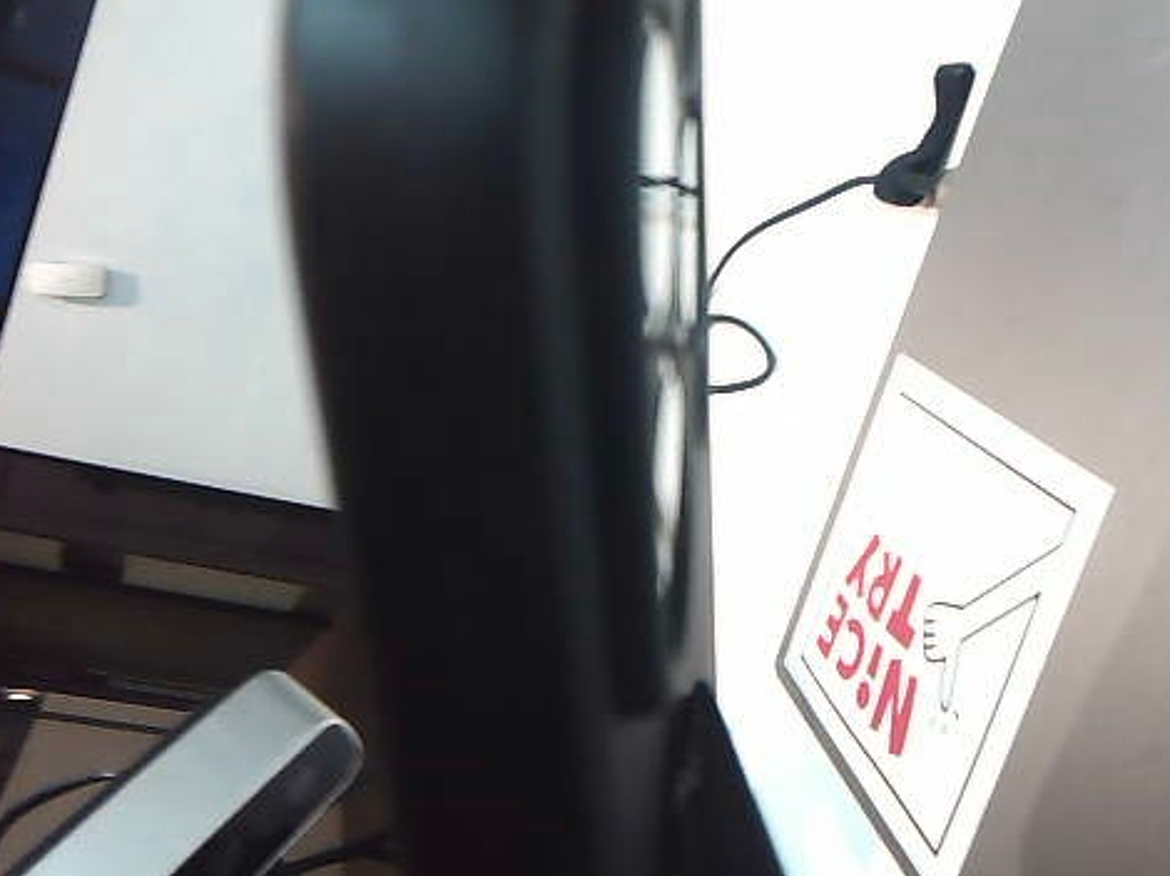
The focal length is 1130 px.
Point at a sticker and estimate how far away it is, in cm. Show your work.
Pixel: (959, 533)
Edges: (856, 792), (1005, 422)
Size in the image = √((1005 - 856)² + (792 - 422)²) = 399 px
Physical size ≈ 9.2 cm
Distance = focal length × physical size / size in the image = 1130 × 9.2 / 399 = 26.1 cm
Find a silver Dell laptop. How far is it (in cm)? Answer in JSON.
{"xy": [1158, 618], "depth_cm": 19.5}
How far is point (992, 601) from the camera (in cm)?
23.7
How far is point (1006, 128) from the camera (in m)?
0.283
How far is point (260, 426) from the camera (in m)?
2.396
